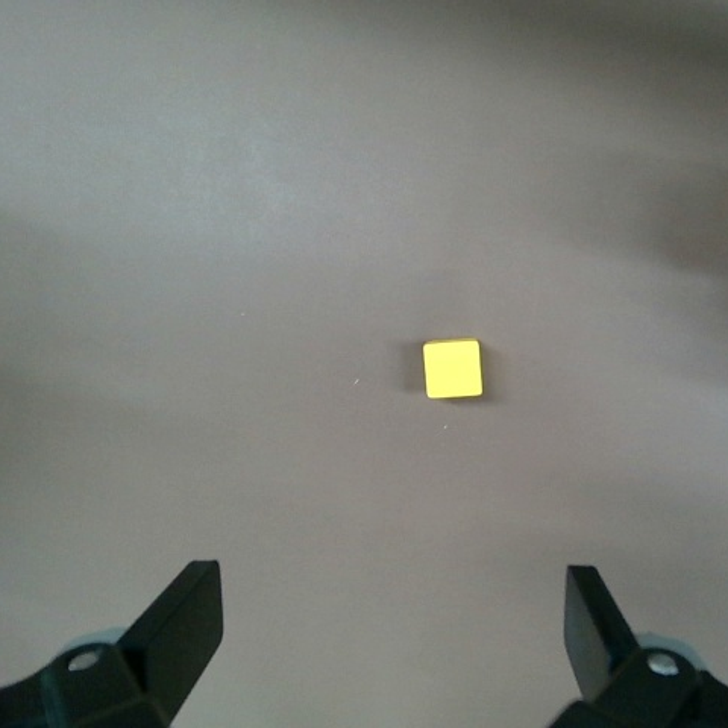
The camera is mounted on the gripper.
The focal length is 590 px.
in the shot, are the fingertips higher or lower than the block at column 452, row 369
Lower.
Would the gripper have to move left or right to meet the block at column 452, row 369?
Right.
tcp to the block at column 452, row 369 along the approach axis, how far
0.366 metres.
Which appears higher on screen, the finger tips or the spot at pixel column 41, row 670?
The finger tips.
